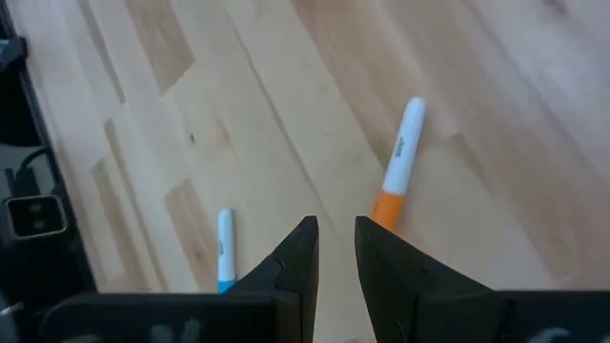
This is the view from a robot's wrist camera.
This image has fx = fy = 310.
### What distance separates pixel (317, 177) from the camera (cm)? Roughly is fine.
19

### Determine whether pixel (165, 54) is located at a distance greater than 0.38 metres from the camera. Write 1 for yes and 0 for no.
0

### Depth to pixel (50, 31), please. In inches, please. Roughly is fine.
13

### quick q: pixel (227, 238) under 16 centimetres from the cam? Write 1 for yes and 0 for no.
0

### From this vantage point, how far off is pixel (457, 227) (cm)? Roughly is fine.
15

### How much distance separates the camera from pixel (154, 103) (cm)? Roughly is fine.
26

